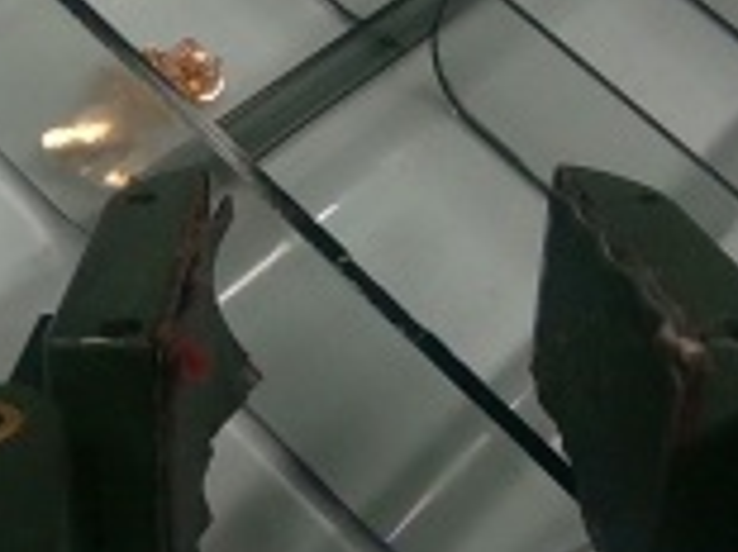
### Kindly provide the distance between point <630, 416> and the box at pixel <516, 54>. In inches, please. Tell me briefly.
Approximately 4.2 inches.

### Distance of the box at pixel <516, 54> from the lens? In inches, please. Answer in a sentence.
I'd estimate 6.9 inches.

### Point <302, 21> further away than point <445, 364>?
yes

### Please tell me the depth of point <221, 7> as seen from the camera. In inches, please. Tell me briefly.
About 6.4 inches.

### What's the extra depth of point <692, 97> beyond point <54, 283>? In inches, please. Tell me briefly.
by 1.9 inches

